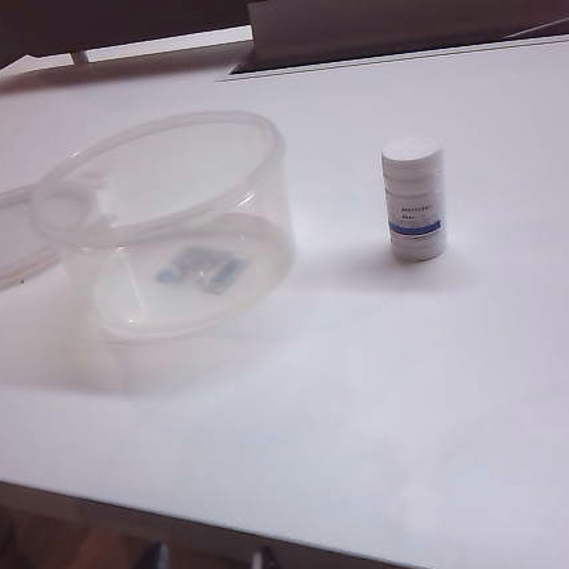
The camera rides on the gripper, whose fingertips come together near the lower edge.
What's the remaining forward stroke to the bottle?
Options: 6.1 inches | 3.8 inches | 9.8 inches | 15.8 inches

9.8 inches

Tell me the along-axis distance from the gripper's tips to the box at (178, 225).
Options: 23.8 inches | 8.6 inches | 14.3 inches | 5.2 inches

8.6 inches

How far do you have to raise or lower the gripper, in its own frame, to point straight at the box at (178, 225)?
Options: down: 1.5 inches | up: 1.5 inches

down: 1.5 inches

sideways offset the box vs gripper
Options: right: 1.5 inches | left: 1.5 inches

left: 1.5 inches

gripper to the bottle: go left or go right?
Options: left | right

right

